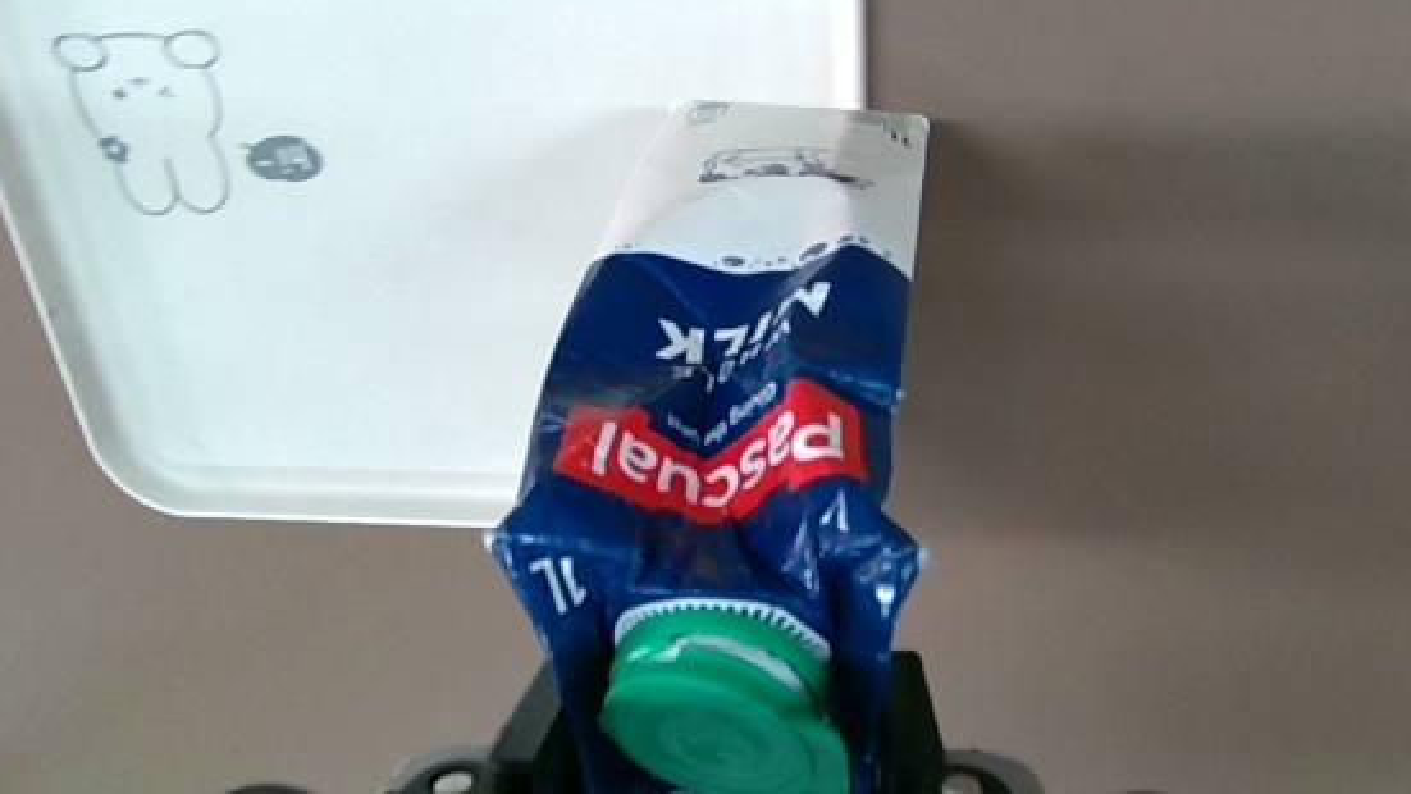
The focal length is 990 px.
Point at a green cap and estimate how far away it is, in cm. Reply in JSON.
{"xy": [725, 703], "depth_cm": 13.3}
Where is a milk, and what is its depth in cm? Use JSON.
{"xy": [736, 405], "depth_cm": 16.2}
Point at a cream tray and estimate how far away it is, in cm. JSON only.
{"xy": [418, 295], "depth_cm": 36.2}
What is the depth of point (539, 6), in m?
0.315
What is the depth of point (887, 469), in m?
0.152
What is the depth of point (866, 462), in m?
0.149
